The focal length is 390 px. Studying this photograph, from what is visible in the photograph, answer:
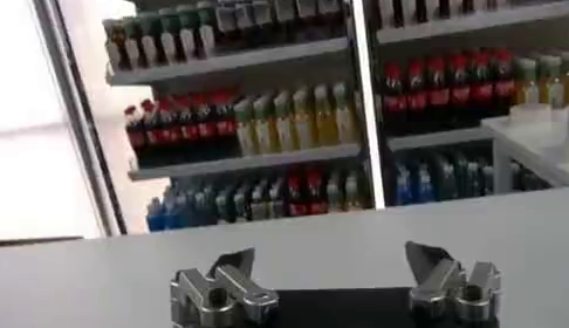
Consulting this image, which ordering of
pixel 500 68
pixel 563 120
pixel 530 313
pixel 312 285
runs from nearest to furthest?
pixel 530 313
pixel 312 285
pixel 563 120
pixel 500 68

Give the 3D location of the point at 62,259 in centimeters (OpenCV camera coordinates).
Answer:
(-35.1, 15.2, 64.6)

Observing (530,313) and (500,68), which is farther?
(500,68)

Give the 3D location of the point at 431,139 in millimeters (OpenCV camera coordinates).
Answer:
(496, -81, 1267)

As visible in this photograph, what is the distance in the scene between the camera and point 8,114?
93.90 inches

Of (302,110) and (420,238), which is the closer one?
(420,238)

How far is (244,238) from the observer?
59.1cm

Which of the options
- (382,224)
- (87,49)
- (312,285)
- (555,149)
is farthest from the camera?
(87,49)

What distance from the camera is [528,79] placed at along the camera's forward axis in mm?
1174

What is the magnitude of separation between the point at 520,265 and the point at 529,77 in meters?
1.020

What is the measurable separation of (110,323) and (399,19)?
120.1 cm

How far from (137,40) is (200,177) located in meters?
0.592

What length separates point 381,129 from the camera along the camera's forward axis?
1.218 m

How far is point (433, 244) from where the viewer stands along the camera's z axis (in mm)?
469

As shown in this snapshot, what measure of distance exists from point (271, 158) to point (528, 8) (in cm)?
95.6

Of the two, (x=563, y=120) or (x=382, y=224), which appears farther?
(x=563, y=120)

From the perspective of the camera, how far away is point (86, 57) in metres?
2.194

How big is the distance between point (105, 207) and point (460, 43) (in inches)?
81.83

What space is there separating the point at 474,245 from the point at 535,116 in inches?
26.48

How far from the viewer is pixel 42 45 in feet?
7.248

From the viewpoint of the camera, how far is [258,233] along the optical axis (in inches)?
23.66

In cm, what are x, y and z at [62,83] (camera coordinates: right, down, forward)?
(-119.4, -43.2, 222.7)

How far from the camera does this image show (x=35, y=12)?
2.147 m
